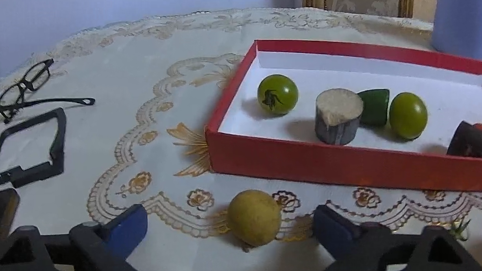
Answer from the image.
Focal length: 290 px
> How much is the width of the yellow fruit located at (253,217)? Answer in inches. A rough figure will do.
1 inch
> So how far is the yellow fruit located at (253,217) from the green wedge located at (375,107)?
A: 5 inches B: 12 inches C: 26 inches
A: 5 inches
> Of the two, the green wedge located at (375,107) and the yellow fruit located at (253,217), which is closest to the camera?
A: the green wedge B: the yellow fruit
B: the yellow fruit
